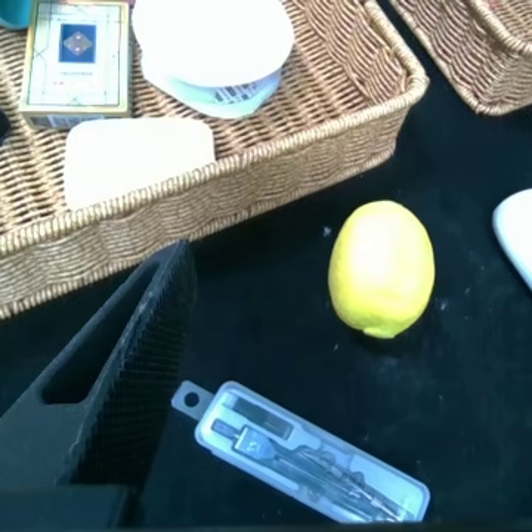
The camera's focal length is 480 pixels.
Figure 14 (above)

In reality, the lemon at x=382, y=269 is 0.060 metres wide.
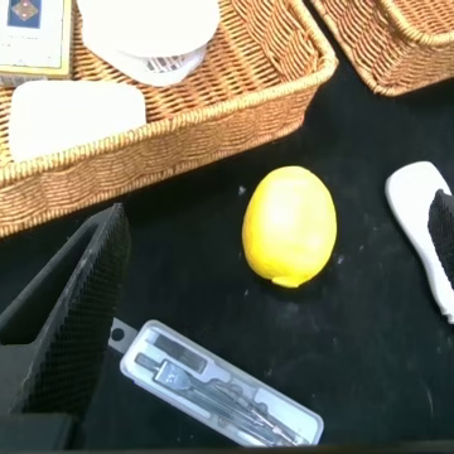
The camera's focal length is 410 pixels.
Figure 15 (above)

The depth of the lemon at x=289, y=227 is 0.248 metres.
